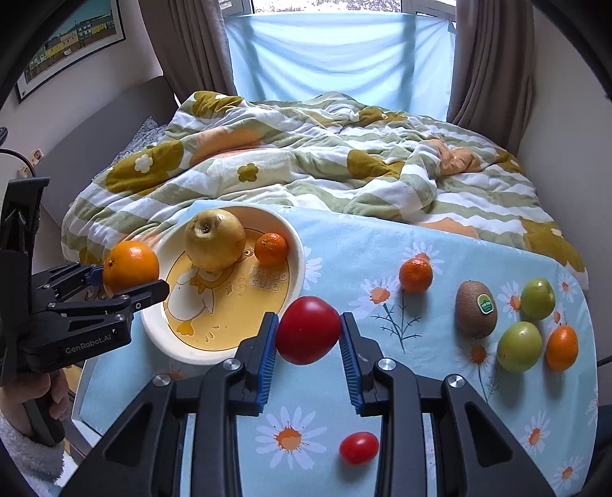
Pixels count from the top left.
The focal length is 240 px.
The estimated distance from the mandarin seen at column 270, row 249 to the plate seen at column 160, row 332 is 15.2 centimeters.
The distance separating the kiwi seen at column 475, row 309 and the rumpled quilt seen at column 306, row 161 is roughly 61.0 centimeters.
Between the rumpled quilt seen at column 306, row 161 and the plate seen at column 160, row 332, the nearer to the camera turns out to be the plate.
